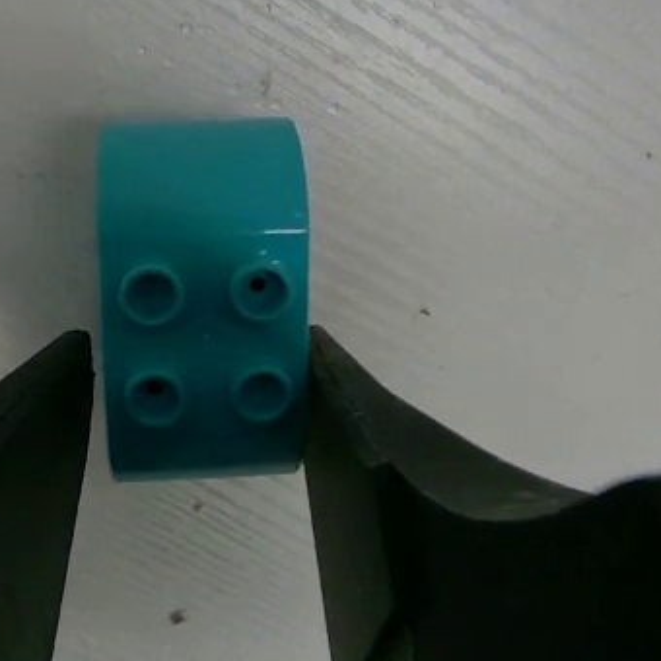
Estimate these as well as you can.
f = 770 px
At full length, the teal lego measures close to 6 cm.
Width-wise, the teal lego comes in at 3 cm.
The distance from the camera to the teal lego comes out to 12 cm.
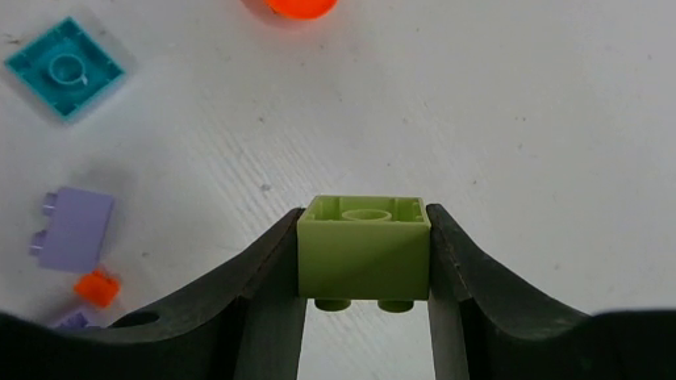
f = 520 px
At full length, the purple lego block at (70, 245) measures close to 3 cm.
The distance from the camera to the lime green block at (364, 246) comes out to 12 cm.
